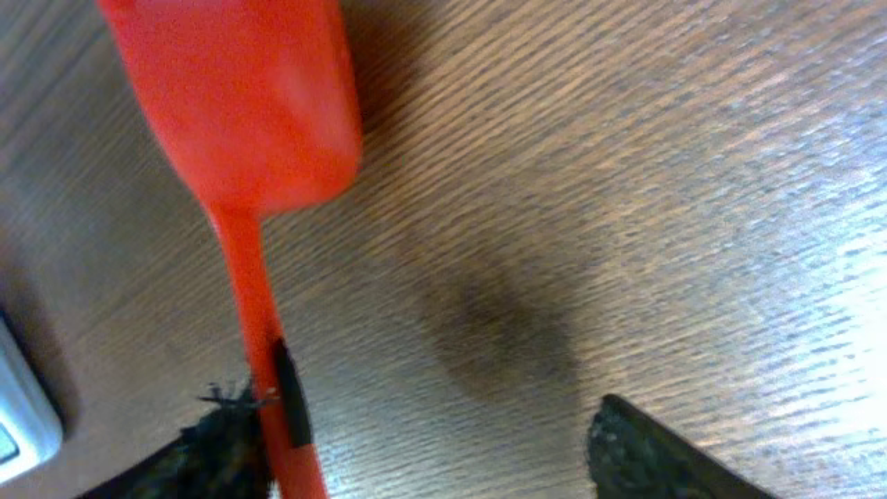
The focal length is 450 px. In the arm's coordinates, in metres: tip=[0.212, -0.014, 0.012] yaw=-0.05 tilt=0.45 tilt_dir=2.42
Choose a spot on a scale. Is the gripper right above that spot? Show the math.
Scale: pixel (29, 417)
Spot straight below the gripper: (471, 369)
Offset right in the image ≈ -0.177 m
Offset up in the image ≈ -0.045 m
Image right, in the arm's axes = (cos(yaw), sin(yaw)) = (cos(-0.05), sin(-0.05)) = (0.999, -0.050)
Image up, in the arm's axes = (-sin(yaw), cos(yaw)) = (0.050, 0.999)
Move = offset right × image right + offset up × image up = -0.177 × (0.999, -0.050) + (-0.045) × (0.050, 0.999) = (-0.179, -0.036) m
Target = tip + move = (0.212, -0.014) + (-0.179, -0.036) = (0.033, -0.050) m
Length of the move = √((-0.179)² + (-0.036)²) = 0.183 m
Lined up (within 0.02 m)? 0.183 ≥ 0.02, so no
